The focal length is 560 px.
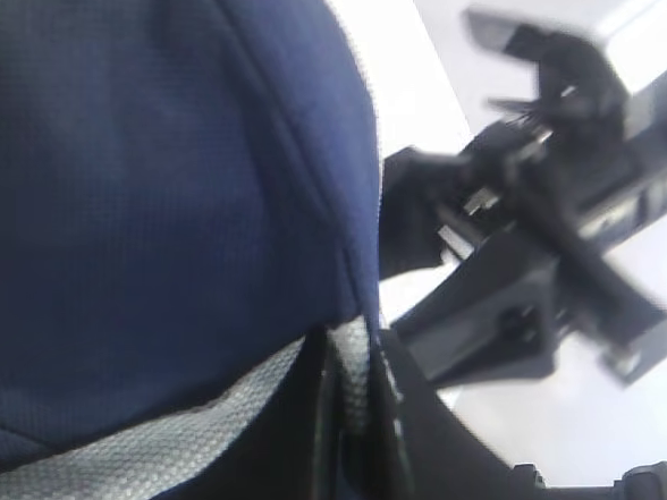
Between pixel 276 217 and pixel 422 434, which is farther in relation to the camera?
pixel 276 217

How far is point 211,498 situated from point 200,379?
0.212 ft

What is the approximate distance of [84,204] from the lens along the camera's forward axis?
0.348ft

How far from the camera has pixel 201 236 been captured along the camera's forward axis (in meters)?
0.12

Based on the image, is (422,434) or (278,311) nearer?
(422,434)

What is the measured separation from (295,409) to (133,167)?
0.06 meters

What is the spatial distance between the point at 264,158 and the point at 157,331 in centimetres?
4.5

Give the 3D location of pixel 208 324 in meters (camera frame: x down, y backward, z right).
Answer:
(0.016, -0.123, -0.027)

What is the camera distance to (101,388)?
4.82 inches

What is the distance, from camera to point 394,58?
2.031ft

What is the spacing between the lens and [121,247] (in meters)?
0.11

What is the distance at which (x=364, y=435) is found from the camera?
10.1 centimetres

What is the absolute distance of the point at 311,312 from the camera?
11.5 centimetres

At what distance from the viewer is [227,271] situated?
0.391 feet

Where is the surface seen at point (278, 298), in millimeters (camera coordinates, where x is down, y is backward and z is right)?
(10, -119, -12)

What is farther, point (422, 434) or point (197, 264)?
point (197, 264)

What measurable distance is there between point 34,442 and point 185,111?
0.07 m

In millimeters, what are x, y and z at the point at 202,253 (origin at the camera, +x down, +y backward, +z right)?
(1, -117, -27)

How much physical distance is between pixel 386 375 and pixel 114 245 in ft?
0.19

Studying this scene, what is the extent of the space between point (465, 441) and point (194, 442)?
0.205 feet

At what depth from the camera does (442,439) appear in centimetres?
7.8
